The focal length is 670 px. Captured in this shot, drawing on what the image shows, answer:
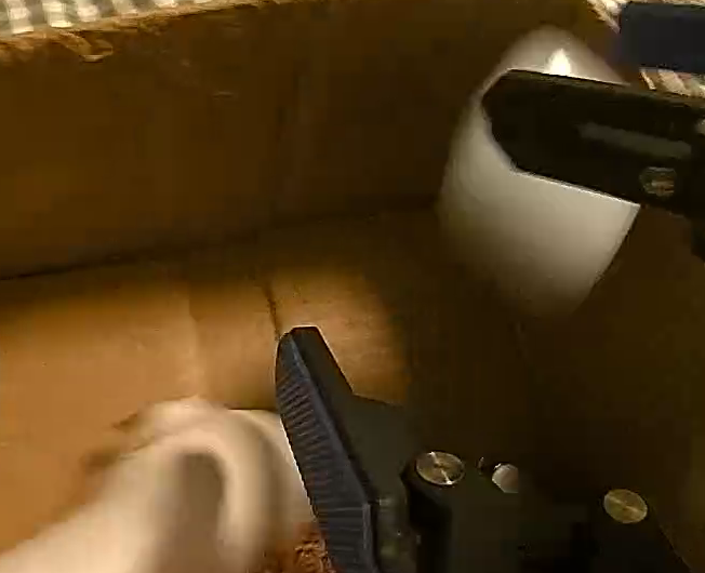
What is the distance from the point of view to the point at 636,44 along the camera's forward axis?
151 mm

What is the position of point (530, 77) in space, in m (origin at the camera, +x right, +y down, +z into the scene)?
(0.034, -0.035, 0.113)

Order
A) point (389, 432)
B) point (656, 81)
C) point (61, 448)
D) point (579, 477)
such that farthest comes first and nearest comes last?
point (579, 477) > point (61, 448) > point (656, 81) > point (389, 432)

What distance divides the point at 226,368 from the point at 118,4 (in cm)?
19.7

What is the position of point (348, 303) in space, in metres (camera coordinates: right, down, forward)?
(-0.001, 0.006, 0.232)

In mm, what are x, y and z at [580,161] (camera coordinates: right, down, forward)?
(40, -19, 109)

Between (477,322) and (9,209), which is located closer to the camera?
(9,209)

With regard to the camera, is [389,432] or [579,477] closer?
[389,432]

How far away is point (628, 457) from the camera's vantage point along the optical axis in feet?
0.62

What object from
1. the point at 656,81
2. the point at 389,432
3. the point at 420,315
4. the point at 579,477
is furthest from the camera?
the point at 420,315

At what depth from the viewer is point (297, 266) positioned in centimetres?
23.3

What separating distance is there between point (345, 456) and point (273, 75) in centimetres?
10.9

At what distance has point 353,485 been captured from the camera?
0.09 meters

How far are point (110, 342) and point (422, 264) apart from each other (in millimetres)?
114

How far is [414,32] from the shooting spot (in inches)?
6.73

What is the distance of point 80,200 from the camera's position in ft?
0.59

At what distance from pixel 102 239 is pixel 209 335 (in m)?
0.05

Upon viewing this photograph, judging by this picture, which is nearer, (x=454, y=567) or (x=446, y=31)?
(x=454, y=567)

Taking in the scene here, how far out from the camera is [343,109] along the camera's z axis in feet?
0.62

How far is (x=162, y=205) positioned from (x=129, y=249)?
0.94 inches

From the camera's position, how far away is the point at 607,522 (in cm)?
8.1

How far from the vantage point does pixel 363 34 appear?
16.6 cm

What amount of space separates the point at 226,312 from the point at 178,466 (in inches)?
3.13
